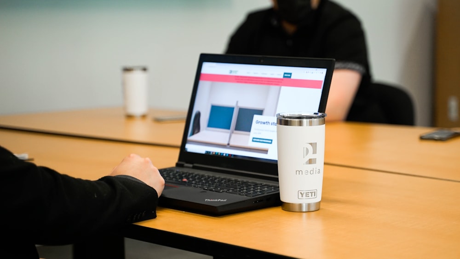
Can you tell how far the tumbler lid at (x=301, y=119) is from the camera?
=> 5 feet
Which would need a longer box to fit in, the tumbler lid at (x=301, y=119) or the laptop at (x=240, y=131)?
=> the laptop
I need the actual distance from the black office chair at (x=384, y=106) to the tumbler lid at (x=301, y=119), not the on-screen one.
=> 5 feet
